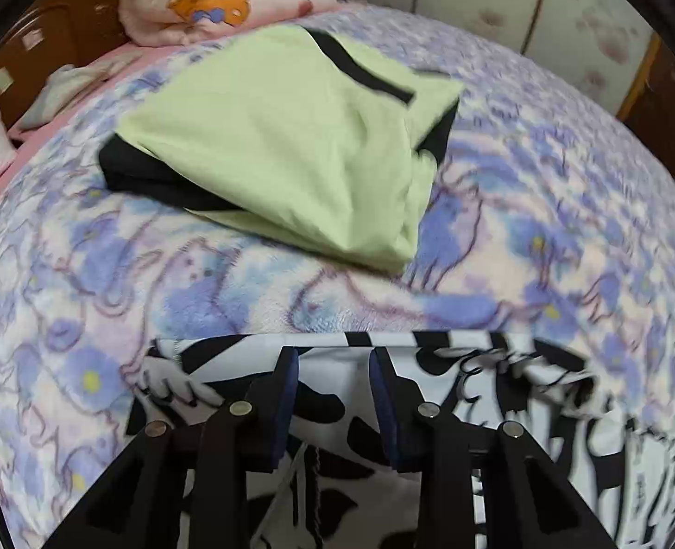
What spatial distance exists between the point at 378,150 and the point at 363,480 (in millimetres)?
172

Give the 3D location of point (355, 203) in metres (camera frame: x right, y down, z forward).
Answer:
(0.010, -0.038, 0.150)

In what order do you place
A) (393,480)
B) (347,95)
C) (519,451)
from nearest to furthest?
(519,451)
(393,480)
(347,95)

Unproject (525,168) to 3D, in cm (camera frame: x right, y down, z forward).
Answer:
(19.3, -11.0, 23.3)

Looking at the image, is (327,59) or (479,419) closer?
(479,419)

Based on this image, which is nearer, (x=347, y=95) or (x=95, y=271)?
(x=95, y=271)

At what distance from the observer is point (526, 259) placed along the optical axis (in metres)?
0.17

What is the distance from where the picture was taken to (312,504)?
0.290 ft

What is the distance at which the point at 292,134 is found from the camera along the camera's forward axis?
152 mm

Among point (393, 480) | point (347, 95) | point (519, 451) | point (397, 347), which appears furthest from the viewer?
point (347, 95)

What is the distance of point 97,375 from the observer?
0.10 m

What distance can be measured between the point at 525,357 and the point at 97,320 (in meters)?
0.25

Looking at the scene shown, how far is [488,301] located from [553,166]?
246mm

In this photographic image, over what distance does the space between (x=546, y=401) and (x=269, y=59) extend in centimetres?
37.1

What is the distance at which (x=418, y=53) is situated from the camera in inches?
17.10

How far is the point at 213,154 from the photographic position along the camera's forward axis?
14.9cm

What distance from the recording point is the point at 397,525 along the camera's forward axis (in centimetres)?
8.3

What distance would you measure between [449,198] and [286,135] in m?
0.12

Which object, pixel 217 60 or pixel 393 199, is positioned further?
pixel 217 60

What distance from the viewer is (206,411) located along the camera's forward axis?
103 millimetres

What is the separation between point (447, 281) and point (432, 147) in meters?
0.10

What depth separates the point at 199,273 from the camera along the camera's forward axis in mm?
135

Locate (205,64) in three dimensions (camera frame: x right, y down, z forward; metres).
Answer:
(-0.131, -0.214, 0.208)
